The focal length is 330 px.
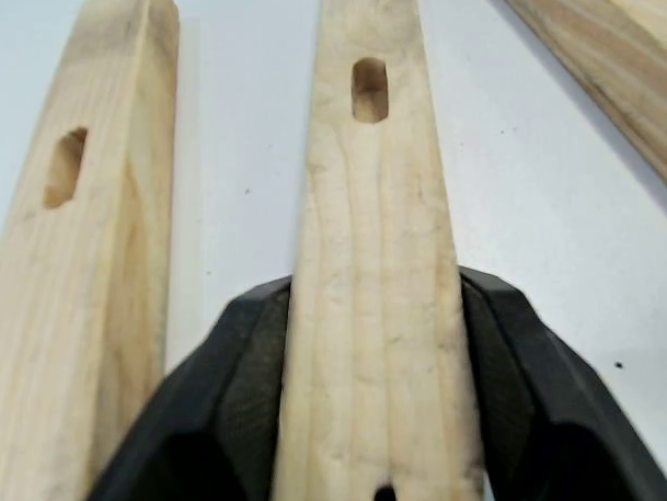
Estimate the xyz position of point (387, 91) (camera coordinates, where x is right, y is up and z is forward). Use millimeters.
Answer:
(18, 52, 112)

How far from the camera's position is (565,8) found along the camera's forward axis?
12.9 cm

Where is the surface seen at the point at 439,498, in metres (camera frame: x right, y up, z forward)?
(0.020, -0.046, 0.058)

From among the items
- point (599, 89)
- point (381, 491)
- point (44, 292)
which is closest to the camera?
point (381, 491)

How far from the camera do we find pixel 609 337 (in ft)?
0.28

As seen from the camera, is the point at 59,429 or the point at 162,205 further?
the point at 162,205

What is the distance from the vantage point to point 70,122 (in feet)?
0.40

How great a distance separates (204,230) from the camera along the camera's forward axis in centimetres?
12.0

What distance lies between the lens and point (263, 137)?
0.14m

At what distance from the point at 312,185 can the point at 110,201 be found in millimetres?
58

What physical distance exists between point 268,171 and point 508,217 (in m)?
0.09

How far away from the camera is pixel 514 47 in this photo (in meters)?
0.15

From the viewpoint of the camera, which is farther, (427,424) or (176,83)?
(176,83)

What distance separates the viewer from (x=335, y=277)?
8.2 centimetres

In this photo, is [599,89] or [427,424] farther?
[599,89]

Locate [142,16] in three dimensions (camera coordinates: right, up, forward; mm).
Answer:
(-81, 99, 149)

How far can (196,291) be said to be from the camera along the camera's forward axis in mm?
109

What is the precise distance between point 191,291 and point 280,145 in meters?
0.07

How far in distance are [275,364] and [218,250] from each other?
5.8 cm

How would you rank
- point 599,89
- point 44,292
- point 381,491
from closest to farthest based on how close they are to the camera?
point 381,491 → point 44,292 → point 599,89

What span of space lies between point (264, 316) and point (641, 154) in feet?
0.45

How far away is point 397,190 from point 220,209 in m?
0.07

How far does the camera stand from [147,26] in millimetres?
148
